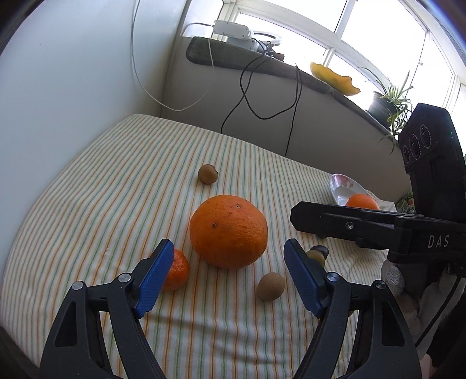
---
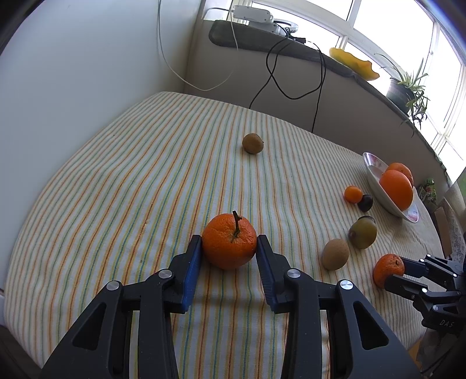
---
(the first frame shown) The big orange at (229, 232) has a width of 7cm.
